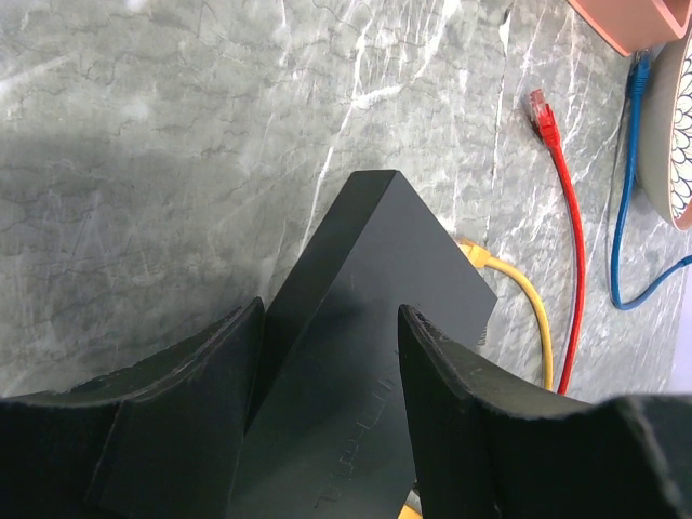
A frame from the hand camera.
You're trying to reach the loose red plug seen at column 540, row 108. Move left or right? Use a full sentence.
To bring the tool in line with the loose red plug seen at column 540, row 108, nudge it right.
Question for the scene: gripper goes 12 cm ahead in its facing direction — is the loose red plug seen at column 540, row 108 still beyond it? Reply YES or NO.
YES
